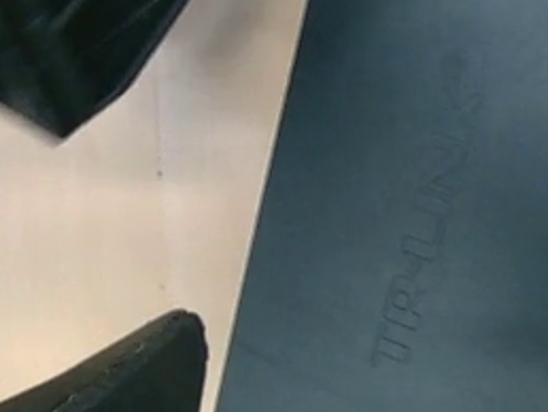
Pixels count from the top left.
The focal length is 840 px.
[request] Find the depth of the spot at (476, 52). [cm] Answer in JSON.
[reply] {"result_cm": 20.6}
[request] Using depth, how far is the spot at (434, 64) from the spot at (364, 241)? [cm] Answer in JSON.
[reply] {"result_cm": 5.0}
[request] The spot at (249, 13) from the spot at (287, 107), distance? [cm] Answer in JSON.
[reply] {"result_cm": 4.9}
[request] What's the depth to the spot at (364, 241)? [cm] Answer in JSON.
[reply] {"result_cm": 22.5}
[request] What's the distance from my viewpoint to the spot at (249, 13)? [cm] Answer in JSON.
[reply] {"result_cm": 27.0}
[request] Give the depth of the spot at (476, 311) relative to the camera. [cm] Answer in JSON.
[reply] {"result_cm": 20.9}
